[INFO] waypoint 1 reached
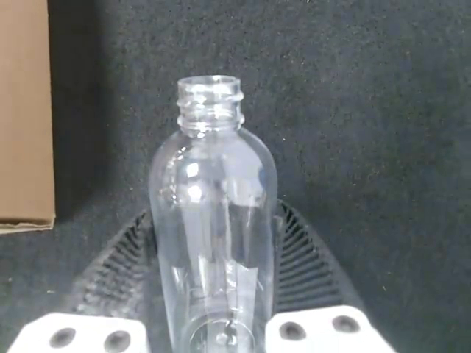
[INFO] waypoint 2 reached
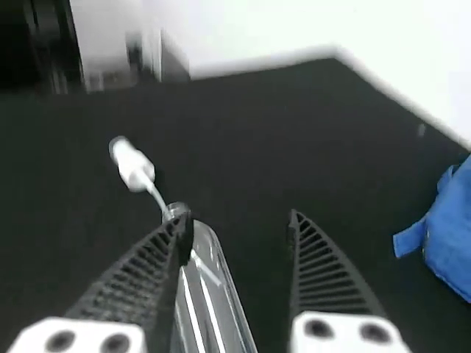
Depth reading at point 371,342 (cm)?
7.5cm, roughly.
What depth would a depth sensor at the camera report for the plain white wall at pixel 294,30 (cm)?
60.2cm, roughly.
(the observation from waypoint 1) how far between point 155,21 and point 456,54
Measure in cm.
About 16.1cm.
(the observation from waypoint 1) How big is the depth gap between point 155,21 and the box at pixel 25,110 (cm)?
It's 3.3cm farther away.
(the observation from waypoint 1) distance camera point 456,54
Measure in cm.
Around 17.9cm.
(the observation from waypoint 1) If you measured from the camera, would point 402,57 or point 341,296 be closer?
That's point 341,296.
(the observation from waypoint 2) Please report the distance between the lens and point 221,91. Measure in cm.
That's 38.1cm.
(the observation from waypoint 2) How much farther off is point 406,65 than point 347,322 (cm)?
Close to 34.7cm.
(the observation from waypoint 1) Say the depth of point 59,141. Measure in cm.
Roughly 16.8cm from the viewpoint.
